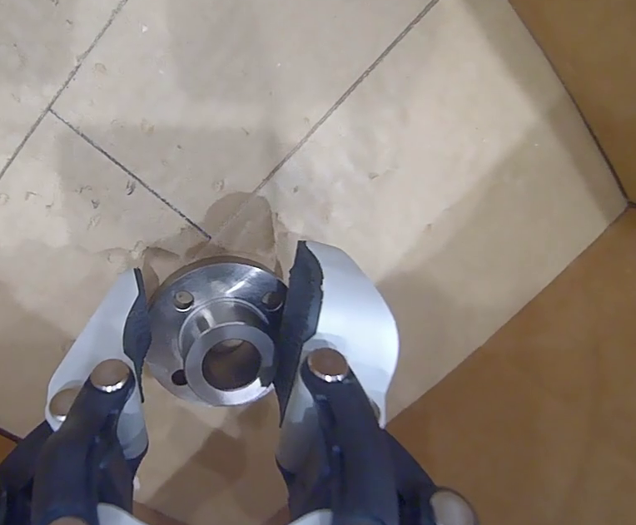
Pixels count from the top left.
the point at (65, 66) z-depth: 95 millimeters
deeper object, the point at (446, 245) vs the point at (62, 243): the point at (446, 245)
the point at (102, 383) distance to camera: 76 millimeters
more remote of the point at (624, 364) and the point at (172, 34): the point at (624, 364)
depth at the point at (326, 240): 136 millimeters
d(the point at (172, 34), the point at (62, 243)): 69 millimeters
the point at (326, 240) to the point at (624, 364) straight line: 98 millimeters
